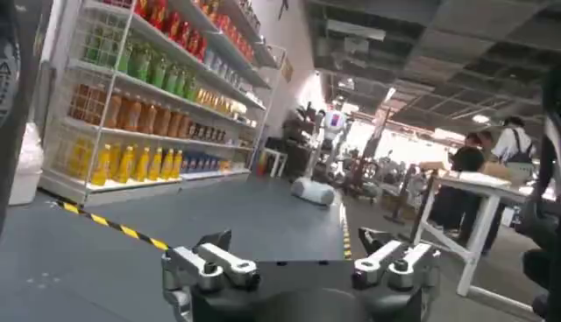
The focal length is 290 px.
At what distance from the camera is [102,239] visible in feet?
4.169

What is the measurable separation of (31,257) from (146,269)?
37.0 cm

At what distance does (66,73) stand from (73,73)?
0.028 meters

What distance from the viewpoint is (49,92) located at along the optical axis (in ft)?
4.591

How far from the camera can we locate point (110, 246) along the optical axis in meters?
1.226

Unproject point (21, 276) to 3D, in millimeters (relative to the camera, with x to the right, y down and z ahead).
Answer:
(-795, 333, 871)

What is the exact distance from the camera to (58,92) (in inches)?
55.24

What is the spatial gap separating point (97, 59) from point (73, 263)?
987 mm

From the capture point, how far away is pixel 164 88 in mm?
1840

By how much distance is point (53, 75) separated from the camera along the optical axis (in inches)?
54.44

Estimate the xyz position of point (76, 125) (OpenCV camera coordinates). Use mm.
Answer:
(-1071, -213, 1485)

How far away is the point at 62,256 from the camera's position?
3.398ft

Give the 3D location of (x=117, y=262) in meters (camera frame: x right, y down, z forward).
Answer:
(-0.647, 0.373, 1.115)

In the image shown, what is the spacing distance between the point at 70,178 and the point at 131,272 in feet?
2.693

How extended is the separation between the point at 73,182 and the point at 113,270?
2.551 feet

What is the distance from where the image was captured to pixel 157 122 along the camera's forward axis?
188.6 centimetres

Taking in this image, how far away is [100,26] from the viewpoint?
1.410 m

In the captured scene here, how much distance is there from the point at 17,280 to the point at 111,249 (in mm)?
359
